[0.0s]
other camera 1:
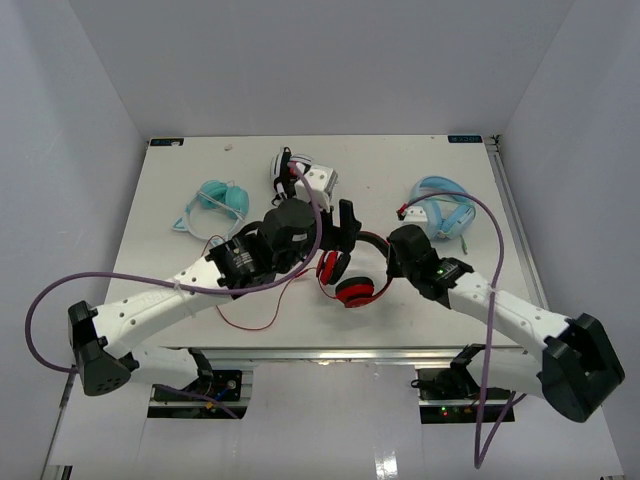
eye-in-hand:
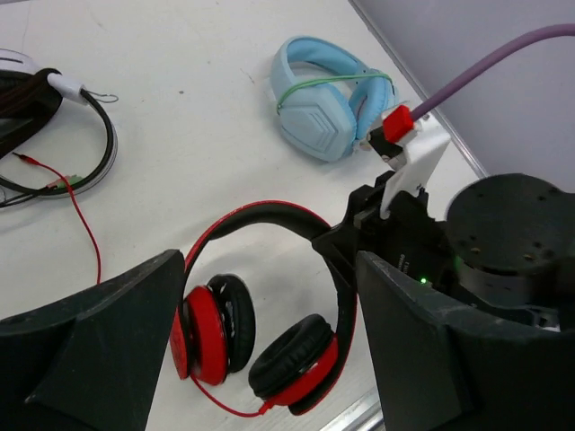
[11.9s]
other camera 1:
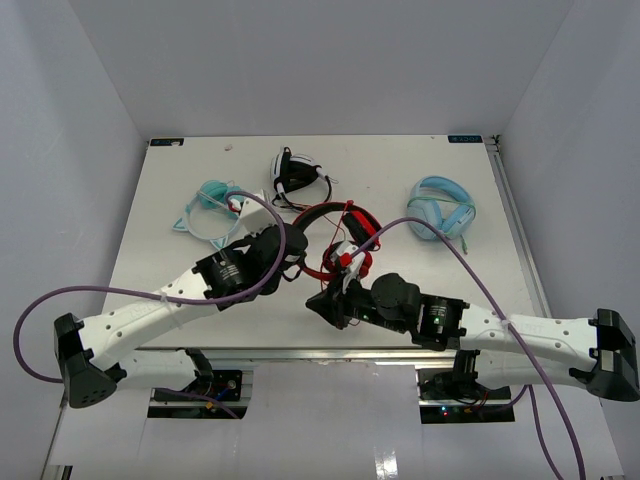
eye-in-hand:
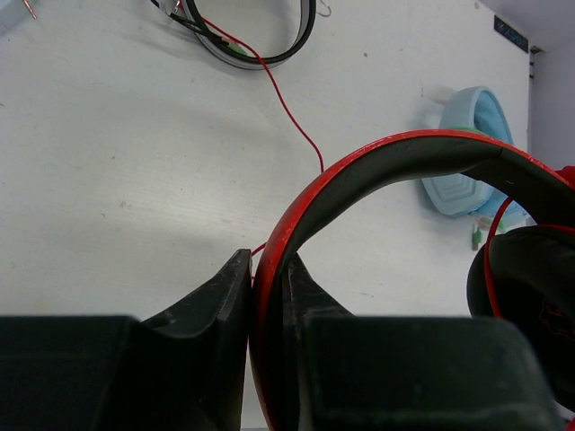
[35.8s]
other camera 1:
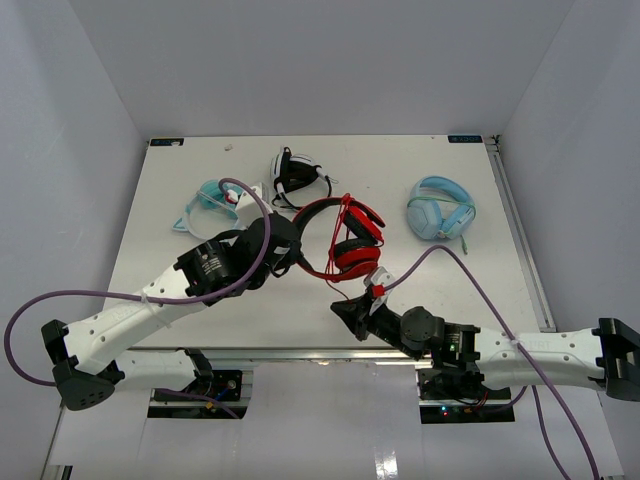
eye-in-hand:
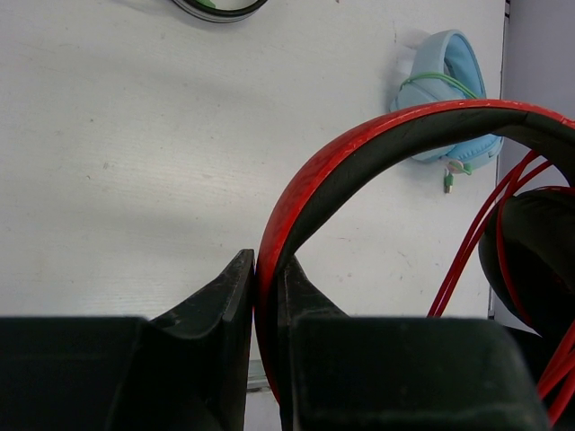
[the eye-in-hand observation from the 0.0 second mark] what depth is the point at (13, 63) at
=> Roughly 0.374 metres.
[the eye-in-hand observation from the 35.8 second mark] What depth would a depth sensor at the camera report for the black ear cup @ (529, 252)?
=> I'd estimate 0.153 metres.
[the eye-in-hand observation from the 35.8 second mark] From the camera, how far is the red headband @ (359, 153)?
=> Roughly 0.116 metres.
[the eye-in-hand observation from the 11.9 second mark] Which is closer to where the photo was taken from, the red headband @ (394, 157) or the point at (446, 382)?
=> The nearer one is the point at (446, 382).
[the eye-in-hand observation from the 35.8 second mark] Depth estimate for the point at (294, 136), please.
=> 0.445 metres, roughly.
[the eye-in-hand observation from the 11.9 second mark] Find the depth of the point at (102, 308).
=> Around 0.316 metres.
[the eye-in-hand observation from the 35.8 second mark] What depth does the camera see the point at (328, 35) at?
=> The depth is 0.471 metres.
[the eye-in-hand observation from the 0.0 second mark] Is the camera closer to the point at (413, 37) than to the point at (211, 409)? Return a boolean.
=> False
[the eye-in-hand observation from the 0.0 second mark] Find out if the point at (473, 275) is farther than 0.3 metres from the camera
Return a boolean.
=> False
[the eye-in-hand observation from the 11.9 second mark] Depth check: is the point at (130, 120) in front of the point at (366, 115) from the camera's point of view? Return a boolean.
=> True
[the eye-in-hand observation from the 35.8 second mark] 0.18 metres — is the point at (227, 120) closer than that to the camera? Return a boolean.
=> False
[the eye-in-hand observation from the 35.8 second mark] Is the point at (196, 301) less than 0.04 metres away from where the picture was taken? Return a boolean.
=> False
